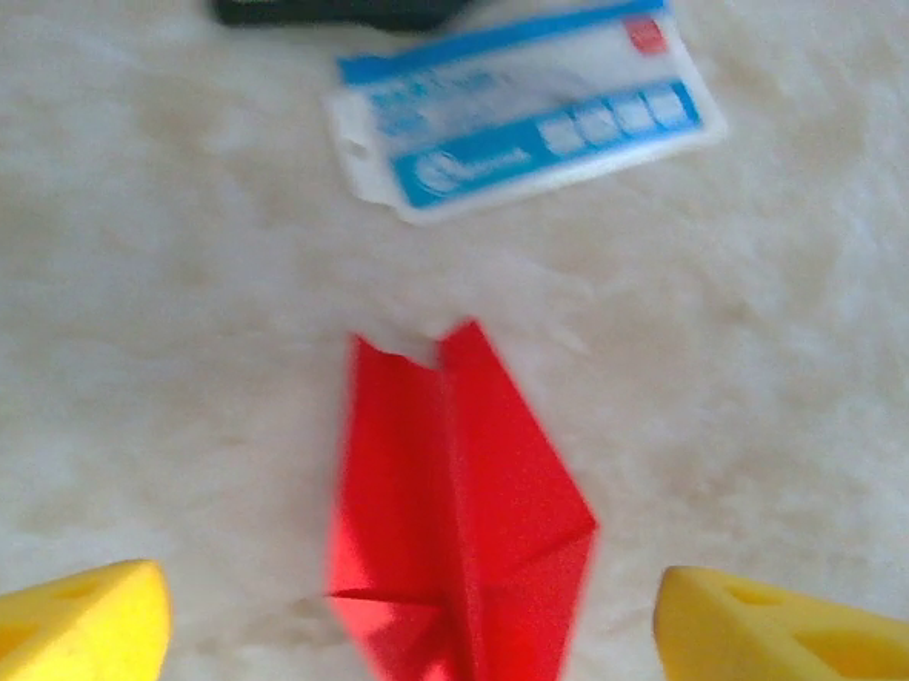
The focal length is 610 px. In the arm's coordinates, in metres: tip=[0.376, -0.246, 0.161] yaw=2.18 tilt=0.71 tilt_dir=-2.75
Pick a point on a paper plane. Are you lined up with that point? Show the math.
Paper plane: pixel (456, 524)
Spot straight below the gripper: (349, 555)
Offset right in the picture ≈ 0.038 m
Offset up in the picture ≈ 0.010 m
Picture right, in the arm's axes = (cos(yaw), sin(yaw)) = (cos(2.18), sin(2.18)) = (-0.572, 0.820)
Picture up, in the arm's axes = (-sin(yaw), cos(yaw)) = (-0.820, -0.572)
Move = offset right × picture right + offset up × picture up = 0.038 × (-0.572, 0.820) + 0.010 × (-0.820, -0.572) = (-0.030, 0.025) m
Goal = tip + move = (0.376, -0.246) + (-0.030, 0.025) = (0.346, -0.221) m
Length of the move = √((-0.030)² + 0.025²) = 0.039 m
Lined up (within 0.02 m)? 0.039 ≥ 0.02, so no
